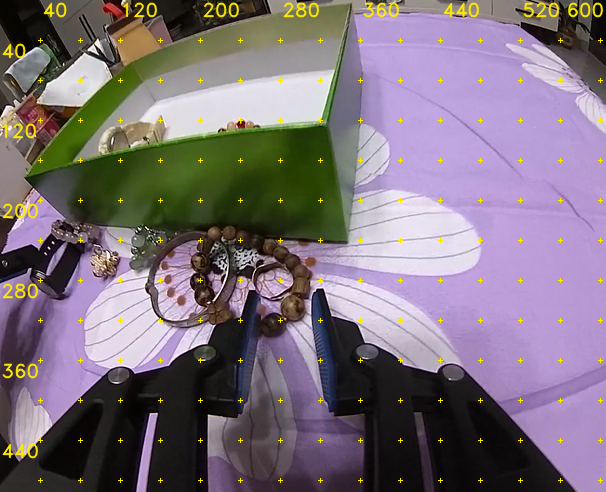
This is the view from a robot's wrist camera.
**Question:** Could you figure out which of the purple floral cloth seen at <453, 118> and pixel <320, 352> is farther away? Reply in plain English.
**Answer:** I'd go with the purple floral cloth seen at <453, 118>.

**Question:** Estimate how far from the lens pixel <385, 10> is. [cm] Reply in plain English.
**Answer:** Its depth is about 122.6 centimetres.

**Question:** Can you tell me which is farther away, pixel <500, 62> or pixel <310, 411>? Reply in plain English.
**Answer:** I'd go with pixel <500, 62>.

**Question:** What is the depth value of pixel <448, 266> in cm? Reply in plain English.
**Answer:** Maybe 13.0 centimetres.

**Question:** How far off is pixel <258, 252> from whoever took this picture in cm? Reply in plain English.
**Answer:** The depth is 15.8 centimetres.

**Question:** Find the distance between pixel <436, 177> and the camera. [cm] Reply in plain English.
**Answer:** Pixel <436, 177> sits about 16.0 centimetres away.

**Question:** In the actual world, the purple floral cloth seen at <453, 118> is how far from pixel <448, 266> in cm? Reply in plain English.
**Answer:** Just about 12.8 centimetres.

